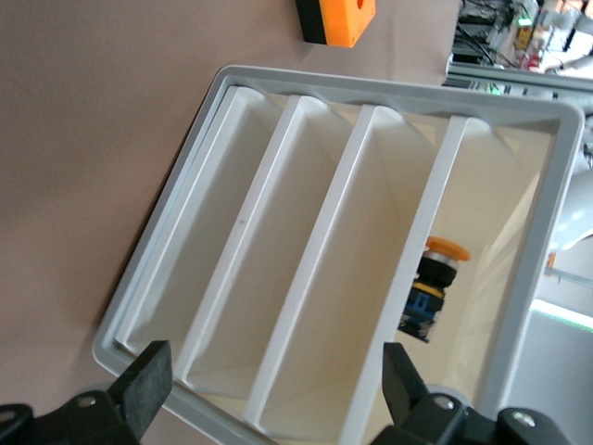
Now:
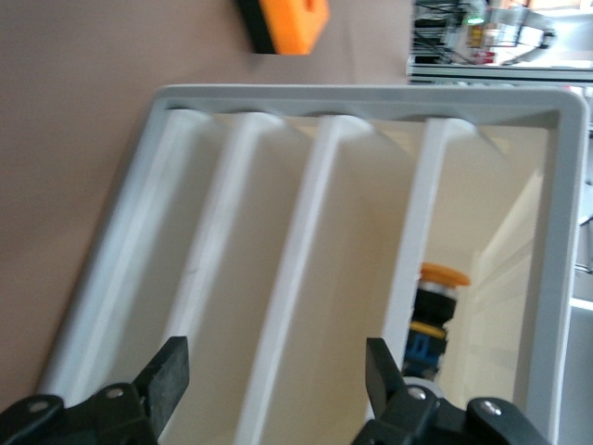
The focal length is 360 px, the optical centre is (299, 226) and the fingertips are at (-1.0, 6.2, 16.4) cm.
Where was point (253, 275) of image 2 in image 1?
[288, 233]
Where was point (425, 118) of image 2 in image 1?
[450, 115]
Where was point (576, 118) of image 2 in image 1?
[573, 128]
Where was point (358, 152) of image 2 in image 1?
[388, 140]
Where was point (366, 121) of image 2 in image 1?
[399, 113]
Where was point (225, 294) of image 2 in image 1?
[263, 246]
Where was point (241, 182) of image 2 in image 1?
[285, 154]
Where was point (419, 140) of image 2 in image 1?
[442, 134]
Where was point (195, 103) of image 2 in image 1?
[253, 83]
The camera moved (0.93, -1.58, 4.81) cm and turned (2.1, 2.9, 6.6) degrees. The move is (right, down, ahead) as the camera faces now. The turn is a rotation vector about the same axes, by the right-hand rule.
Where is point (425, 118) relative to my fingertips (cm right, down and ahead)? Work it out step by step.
In image 1: (450, 115)
Lens distortion: small, but the parallax is too slight for a reliable depth
Depth ≈ 21.8 cm
Right of the camera = (x - centre x) * depth / focal length = (425 - 299) * 21.8 / 360 = 7.6 cm
Down from the camera = (y - centre y) * depth / focal length = (118 - 226) * 21.8 / 360 = -6.5 cm
From the fingertips = (right, down, depth) - fingertips = (7.6, -6.5, 21.8) - (-1.0, 6.2, 16.4) = (8.6, -12.7, 5.4) cm
Would the fingertips close on that exact spot? no
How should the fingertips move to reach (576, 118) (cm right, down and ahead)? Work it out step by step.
In image 1: (573, 128)
Lens distortion: small
With the camera's turn undone = (573, 128) rotated by (-2.1, -2.9, -6.6) degrees = (531, 117)
Parallax in x = 531 - 576 = -45 px
Pixels from centre = 531 - 299 = 232 px
Depth = (focal length * move right - pixels from centre * move ahead) / parallax = (360 * 0.93 - 232 * 4.81) / (-45) = (334.8 - 1115.92) / (-45) = -781.12 / (-45) = 17.4 cm
Right of the camera ≈ 13.6 cm
Down from the camera ≈ -5.3 cm
From the fingertips = (right, down, depth) - fingertips = (13.6, -5.3, 17.4) - (-1.0, 6.2, 16.4) = (14.6, -11.5, 1.0) cm
Would the fingertips close on that exact spot? no
